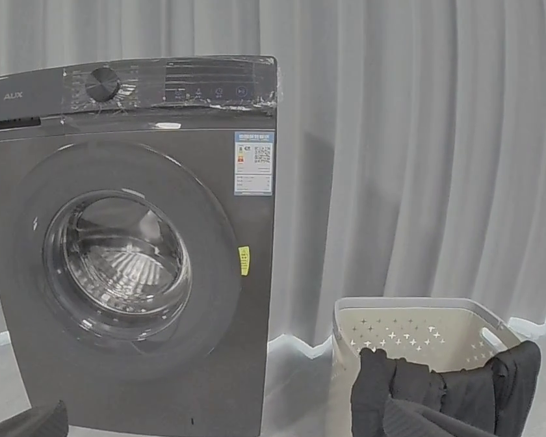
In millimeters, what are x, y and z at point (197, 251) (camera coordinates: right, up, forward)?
(-136, -61, 605)

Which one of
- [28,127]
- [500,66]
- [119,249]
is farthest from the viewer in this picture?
[500,66]

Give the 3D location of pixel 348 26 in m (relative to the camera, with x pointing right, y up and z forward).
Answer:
(0.235, 0.560, 0.929)

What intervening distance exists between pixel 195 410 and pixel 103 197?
51.5 centimetres

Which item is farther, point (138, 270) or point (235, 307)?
point (138, 270)

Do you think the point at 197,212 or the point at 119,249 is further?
the point at 119,249

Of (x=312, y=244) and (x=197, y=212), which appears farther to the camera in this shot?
(x=312, y=244)

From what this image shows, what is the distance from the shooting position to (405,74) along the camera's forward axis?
0.970 m

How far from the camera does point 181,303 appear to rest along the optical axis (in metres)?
0.635

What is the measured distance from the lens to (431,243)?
1.132 metres

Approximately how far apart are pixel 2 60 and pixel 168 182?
80.4 cm

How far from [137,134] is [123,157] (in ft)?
0.158

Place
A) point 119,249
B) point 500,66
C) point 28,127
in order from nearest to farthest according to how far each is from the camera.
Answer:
point 28,127
point 119,249
point 500,66

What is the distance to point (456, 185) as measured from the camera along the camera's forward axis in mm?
1069

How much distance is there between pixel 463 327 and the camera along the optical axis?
781 millimetres

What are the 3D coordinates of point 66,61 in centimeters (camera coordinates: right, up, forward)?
(-61.8, 49.9, 87.2)

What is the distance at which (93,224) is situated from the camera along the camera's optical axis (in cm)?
64.1

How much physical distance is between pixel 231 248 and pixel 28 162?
1.378 feet

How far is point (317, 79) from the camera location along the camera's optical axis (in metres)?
0.988

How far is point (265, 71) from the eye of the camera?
55.3 cm

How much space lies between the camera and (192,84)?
538 mm

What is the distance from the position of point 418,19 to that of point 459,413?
3.399 ft

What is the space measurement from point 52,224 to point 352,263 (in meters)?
0.934
